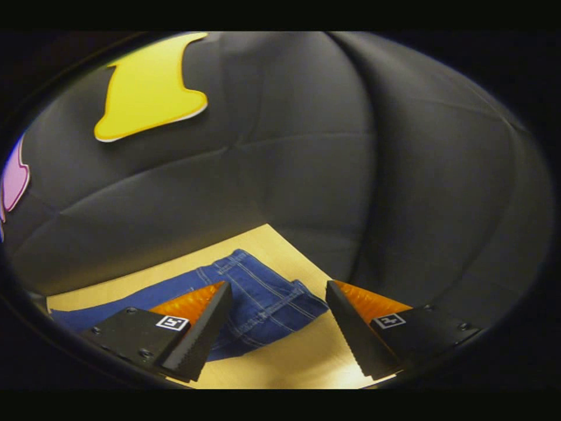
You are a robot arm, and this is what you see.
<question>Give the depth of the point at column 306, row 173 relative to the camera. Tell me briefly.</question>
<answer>Somewhere near 373 millimetres.</answer>
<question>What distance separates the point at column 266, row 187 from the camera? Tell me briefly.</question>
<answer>I'd estimate 343 millimetres.</answer>
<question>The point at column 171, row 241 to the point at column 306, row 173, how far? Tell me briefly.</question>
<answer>Straight line: 307 millimetres.</answer>
